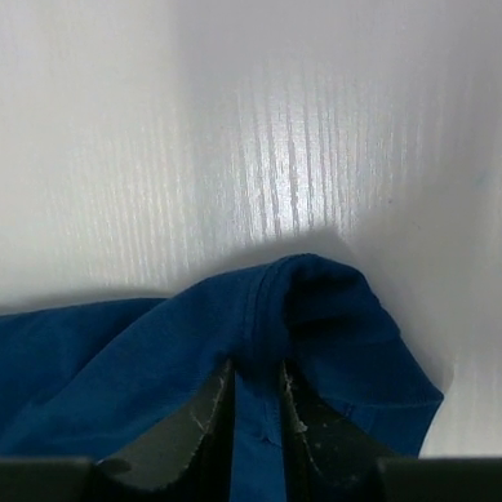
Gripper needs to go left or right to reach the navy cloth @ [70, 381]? left
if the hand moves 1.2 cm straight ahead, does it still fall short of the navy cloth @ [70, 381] yes
